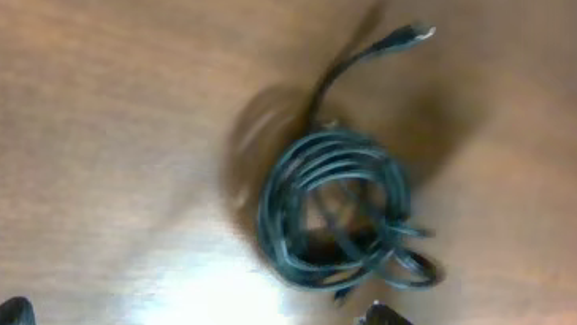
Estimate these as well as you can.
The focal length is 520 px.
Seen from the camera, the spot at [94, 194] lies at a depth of 28 centimeters.
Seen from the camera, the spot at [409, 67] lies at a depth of 43 centimeters.
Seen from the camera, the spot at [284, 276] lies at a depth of 35 centimeters.
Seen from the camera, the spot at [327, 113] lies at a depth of 38 centimeters.
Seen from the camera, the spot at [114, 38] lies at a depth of 28 centimeters.
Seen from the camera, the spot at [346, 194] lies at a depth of 40 centimeters.
